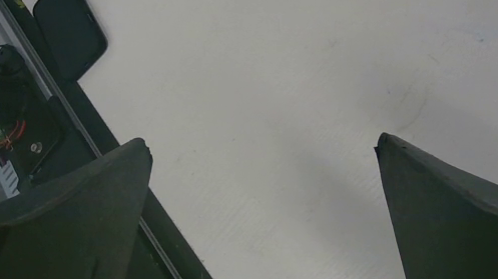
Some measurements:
Distance from the claw tips to the phone at 76,39 is estimated at 42.0 centimetres.
